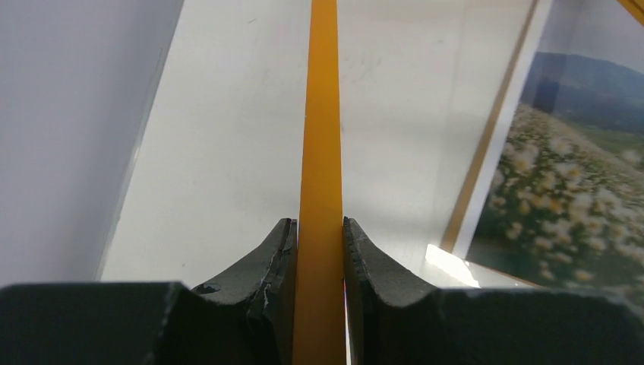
Q1. How far back from the lens is the point at (44,275), in cm? Reply in plain English.
A1. From where the picture was taken, the point at (44,275) is about 44.2 cm away.

Q2. distance from the point at (506,112) to the point at (398,33), in cm? Reply in plain English.
A2. Going straight from the point at (506,112) to the point at (398,33) covers 16.9 cm.

Q3. Depth estimate for the point at (46,253), please. (Unit: cm) Reply in plain English.
A3. The point at (46,253) is at a depth of 43.3 cm.

Q4. Given 60 cm, is the point at (462,130) nearer the camera than that? Write 1 for yes and 0 for no.
A4. 1

Q5. Depth reading at the point at (203,330), in cm? Reply in plain English.
A5. The distance from the camera to the point at (203,330) is 4.4 cm.

Q6. Estimate, in the real 3D scene, the distance from the point at (203,330) to the point at (46,253). (Unit: cm) Reply in plain English.
A6. The vector from the point at (203,330) to the point at (46,253) has a length of 53.3 cm.

